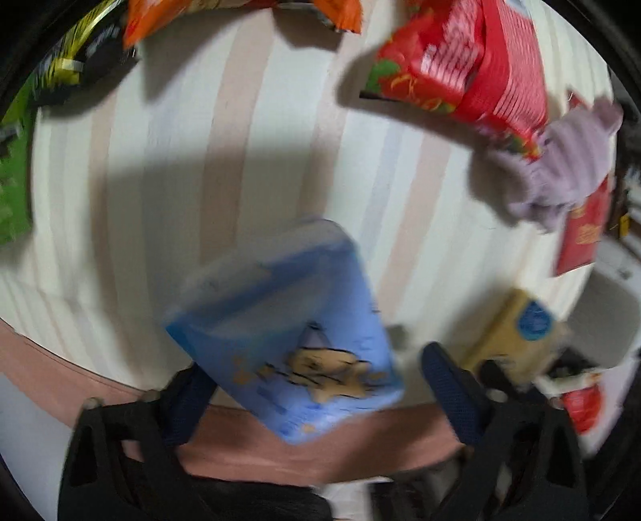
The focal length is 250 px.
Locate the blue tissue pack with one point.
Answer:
(289, 320)

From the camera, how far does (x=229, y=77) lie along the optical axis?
81 millimetres
